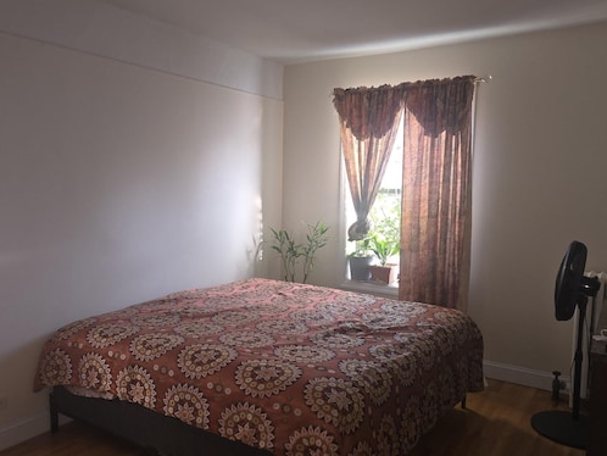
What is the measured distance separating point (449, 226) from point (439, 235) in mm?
113

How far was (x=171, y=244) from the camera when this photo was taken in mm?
3896

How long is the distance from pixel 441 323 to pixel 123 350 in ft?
5.96

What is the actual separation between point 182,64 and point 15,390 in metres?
2.47

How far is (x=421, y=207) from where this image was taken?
4.16 m

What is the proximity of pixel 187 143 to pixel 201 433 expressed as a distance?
2312mm

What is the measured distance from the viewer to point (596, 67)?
11.8 ft

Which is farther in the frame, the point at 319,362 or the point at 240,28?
the point at 240,28

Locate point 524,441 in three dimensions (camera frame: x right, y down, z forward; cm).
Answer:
(130, 126, 306)

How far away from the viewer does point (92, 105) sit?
10.7 feet

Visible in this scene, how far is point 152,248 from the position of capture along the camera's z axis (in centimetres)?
375

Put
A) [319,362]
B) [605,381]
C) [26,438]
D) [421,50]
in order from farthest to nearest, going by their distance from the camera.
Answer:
[421,50] > [26,438] > [319,362] > [605,381]

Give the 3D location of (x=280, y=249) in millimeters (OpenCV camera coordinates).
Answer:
(-220, 207, 4984)

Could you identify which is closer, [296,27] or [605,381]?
[605,381]

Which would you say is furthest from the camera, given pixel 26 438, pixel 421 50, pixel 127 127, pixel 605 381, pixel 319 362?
pixel 421 50

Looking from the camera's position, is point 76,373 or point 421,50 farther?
point 421,50

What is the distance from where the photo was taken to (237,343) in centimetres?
264

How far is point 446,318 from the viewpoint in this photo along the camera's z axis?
3191 millimetres

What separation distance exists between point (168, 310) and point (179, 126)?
4.69ft

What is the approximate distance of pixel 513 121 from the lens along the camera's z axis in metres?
3.88

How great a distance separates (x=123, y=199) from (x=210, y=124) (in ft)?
3.46

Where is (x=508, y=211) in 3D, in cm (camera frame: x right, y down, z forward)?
(154, -12, 394)

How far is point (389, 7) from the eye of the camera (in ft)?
10.7
